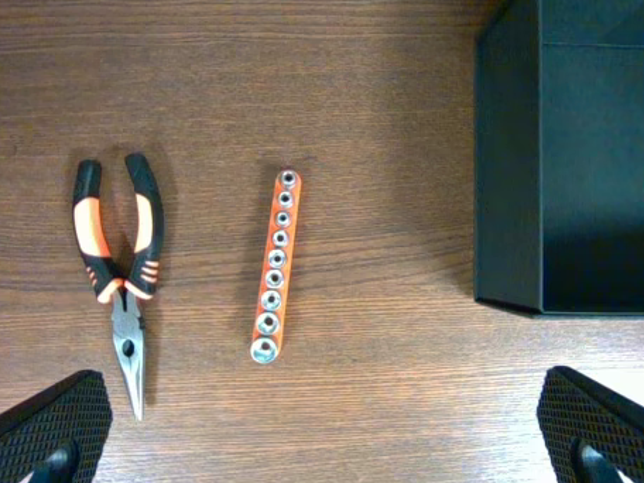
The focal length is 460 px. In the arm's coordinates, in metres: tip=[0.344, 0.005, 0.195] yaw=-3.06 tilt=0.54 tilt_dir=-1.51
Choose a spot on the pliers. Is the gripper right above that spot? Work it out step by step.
Pliers: pixel (117, 288)
Spot straight below the gripper: (321, 309)
Offset right in the picture ≈ -0.125 m
Offset up in the picture ≈ 0.012 m
Picture right, in the arm's axes = (cos(yaw), sin(yaw)) = (cos(-3.06), sin(-3.06)) = (-0.997, -0.082)
Picture up, in the arm's axes = (-sin(yaw), cos(yaw)) = (0.082, -0.997)
Move = offset right × picture right + offset up × picture up = -0.125 × (-0.997, -0.082) + 0.012 × (0.082, -0.997) = (0.126, -0.002) m
New position = tip + move = (0.344, 0.005) + (0.126, -0.002) = (0.470, 0.003) m
Length of the move = √(0.126² + (-0.002)²) = 0.126 m
Lined up (within 0.02 m)? 0.126 ≥ 0.02, so no
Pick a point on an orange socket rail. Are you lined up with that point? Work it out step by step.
Orange socket rail: pixel (287, 194)
Spot straight below the gripper: (321, 309)
Offset right in the picture ≈ -0.022 m
Offset up in the picture ≈ 0.072 m
Picture right, in the arm's axes = (cos(yaw), sin(yaw)) = (cos(-3.06), sin(-3.06)) = (-0.997, -0.082)
Picture up, in the arm's axes = (-sin(yaw), cos(yaw)) = (0.082, -0.997)
Move = offset right × picture right + offset up × picture up = -0.022 × (-0.997, -0.082) + 0.072 × (0.082, -0.997) = (0.028, -0.070) m
New position = tip + move = (0.344, 0.005) + (0.028, -0.070) = (0.372, -0.065) m
Length of the move = √(0.028² + (-0.070)²) = 0.075 m
Lined up (within 0.02 m)? 0.075 ≥ 0.02, so no
